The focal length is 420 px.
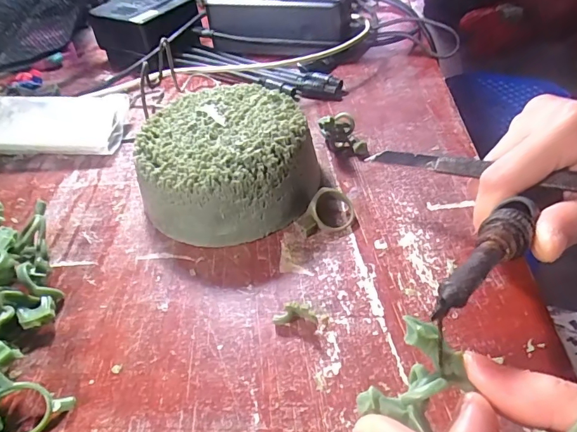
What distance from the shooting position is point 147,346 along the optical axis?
198 mm

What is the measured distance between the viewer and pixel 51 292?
0.702 feet

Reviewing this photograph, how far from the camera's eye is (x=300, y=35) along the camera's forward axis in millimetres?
375

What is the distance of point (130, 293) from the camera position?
0.221 m

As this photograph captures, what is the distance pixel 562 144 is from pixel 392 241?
90 millimetres

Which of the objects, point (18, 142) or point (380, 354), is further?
point (18, 142)

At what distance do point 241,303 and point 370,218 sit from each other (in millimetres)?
89

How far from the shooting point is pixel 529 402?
0.397 ft

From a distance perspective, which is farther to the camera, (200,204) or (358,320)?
(200,204)

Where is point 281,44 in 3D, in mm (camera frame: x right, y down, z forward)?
(-7, -154, 380)

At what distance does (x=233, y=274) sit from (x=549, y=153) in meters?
0.159

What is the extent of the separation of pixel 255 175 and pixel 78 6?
0.262m

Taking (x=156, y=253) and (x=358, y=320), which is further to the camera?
(x=156, y=253)

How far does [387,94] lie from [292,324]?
0.714 feet

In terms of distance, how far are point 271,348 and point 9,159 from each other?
10.17 inches

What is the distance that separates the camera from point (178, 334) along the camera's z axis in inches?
7.92

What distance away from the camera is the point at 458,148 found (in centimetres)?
28.3

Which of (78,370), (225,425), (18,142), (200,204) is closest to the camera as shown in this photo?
(225,425)

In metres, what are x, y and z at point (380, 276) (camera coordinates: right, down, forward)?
(0.047, 0.031, 0.215)

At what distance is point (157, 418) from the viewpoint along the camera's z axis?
0.570 ft

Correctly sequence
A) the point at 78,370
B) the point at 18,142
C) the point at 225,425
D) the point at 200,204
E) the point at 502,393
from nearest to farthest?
the point at 502,393, the point at 225,425, the point at 78,370, the point at 200,204, the point at 18,142

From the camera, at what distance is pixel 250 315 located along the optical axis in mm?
205

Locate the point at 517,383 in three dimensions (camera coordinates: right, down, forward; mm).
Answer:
(67, 49, 124)
